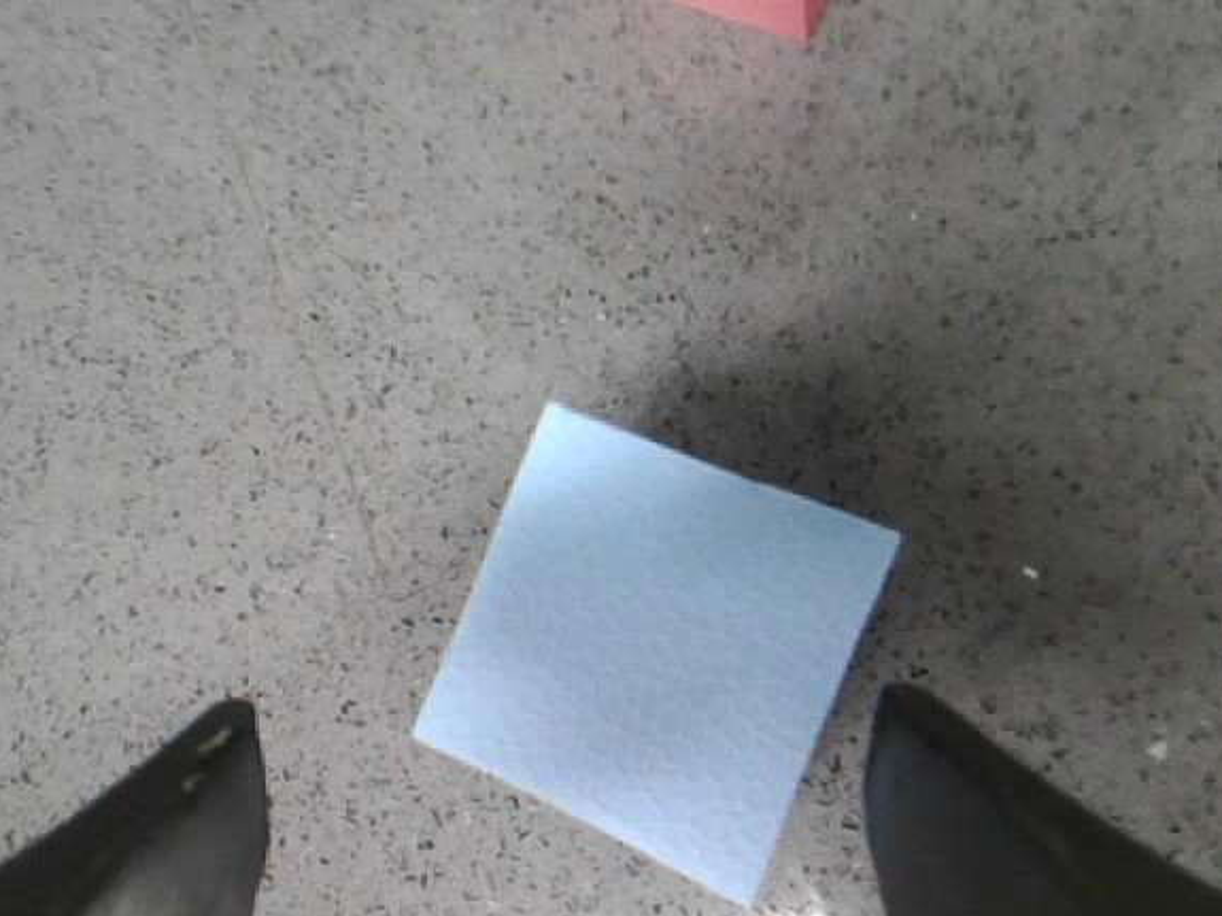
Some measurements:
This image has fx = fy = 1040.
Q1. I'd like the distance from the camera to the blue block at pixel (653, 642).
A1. 0.163 meters

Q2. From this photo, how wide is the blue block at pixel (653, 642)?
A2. 0.058 meters

